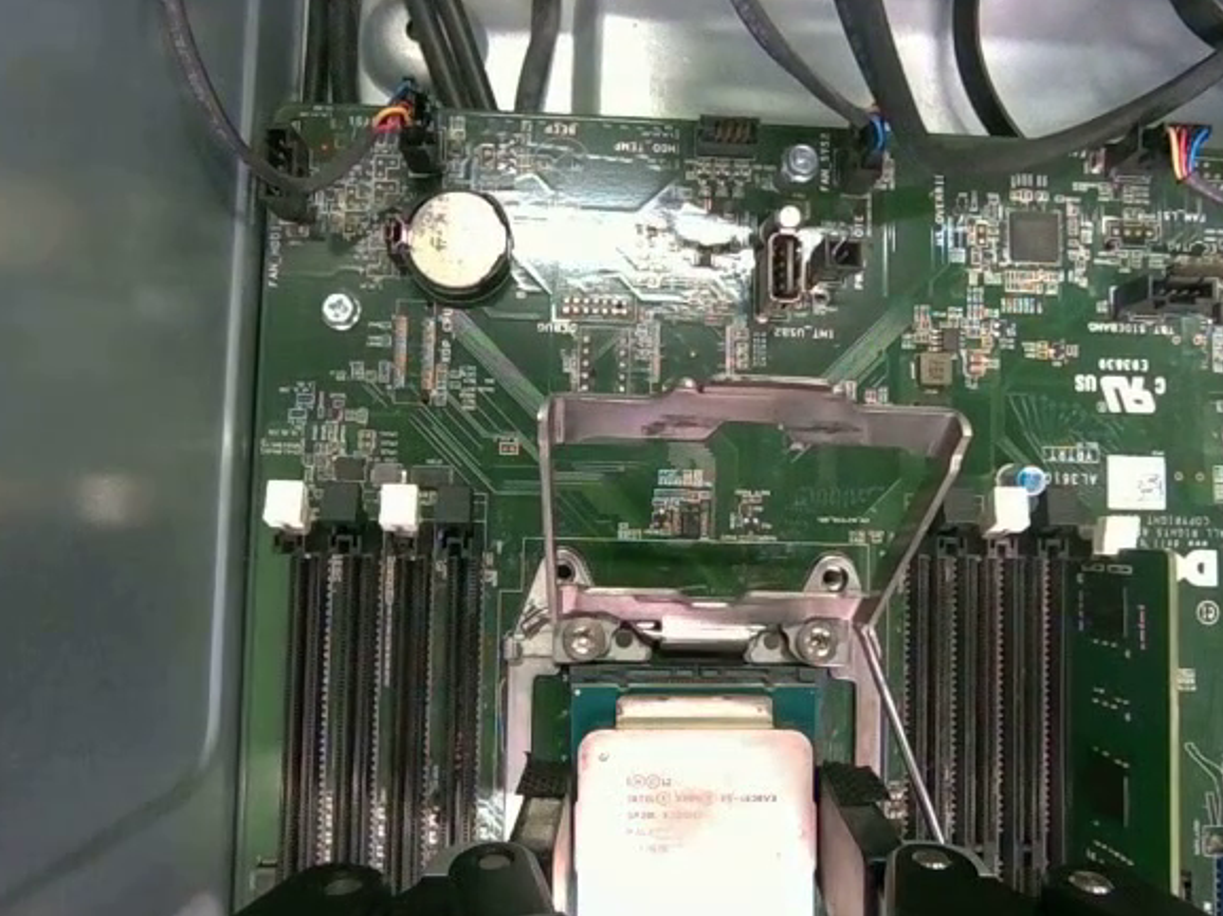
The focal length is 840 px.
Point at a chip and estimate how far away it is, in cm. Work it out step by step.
Pixel: (1033, 229)
Endpoints: (1008, 236), (1061, 236)
Size in pixels = 1061 - 1008 = 53 px
True size ≈ 1.2 cm
Depth = focal length * true size / size in pixels = 840 * 1.2 / 53 = 19.0 cm
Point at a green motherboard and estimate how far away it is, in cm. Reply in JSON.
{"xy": [1107, 675], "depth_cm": 15.9}
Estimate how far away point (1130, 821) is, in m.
0.151
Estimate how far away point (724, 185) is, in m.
0.178
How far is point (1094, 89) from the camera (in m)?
0.198
